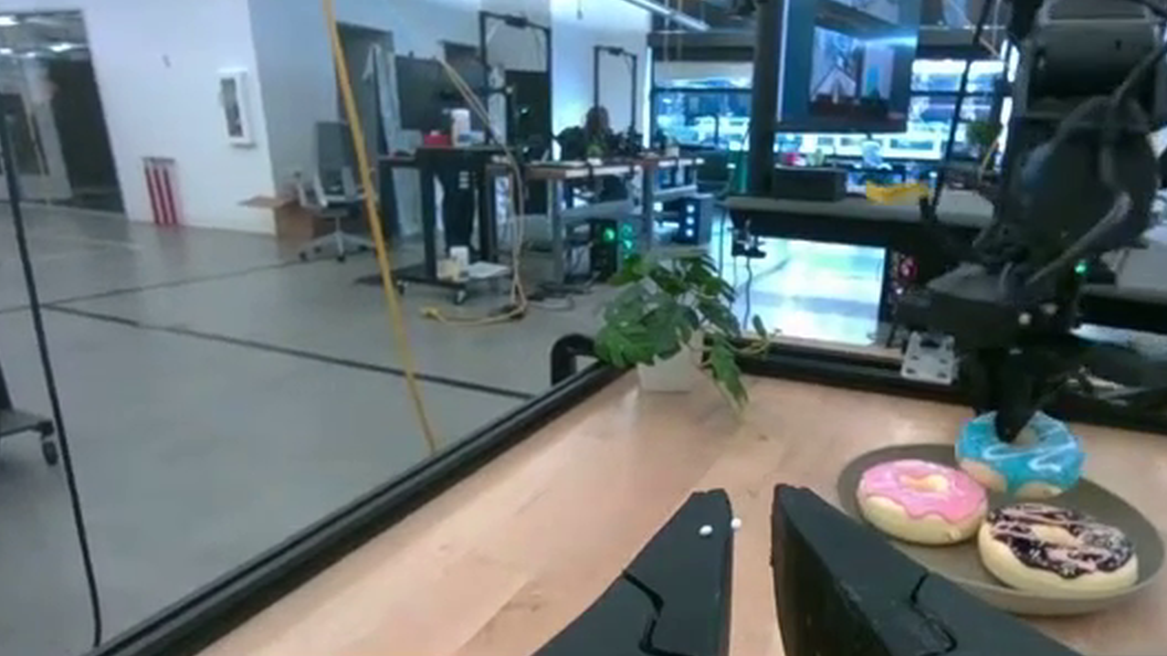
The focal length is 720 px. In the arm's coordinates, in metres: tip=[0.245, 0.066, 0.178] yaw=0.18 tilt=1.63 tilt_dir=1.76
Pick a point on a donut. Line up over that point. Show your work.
Donut: at (1017, 453)
Where the gripper would land: below the image
Gap right in the image ≈ 0.216 m
Gap up in the image ≈ 0.338 m
Image right, in the arm's axes = (cos(yaw), sin(yaw)) = (cos(0.18), sin(0.18)) = (0.984, 0.179)
Image up, in the arm's axes = (-sin(yaw), cos(yaw)) = (-0.179, 0.984)
Move = gap right · image right + gap up · image up = 0.216 · (0.984, 0.179) + 0.338 · (-0.179, 0.984) = (0.152, 0.371) m
Target = tip + move = (0.245, 0.066) + (0.152, 0.371) = (0.397, 0.437) m
Length of the move = √(0.152² + 0.371²) = 0.401 m
Lined up before moving (within 0.02 m)? 0.401 ≥ 0.02, so no
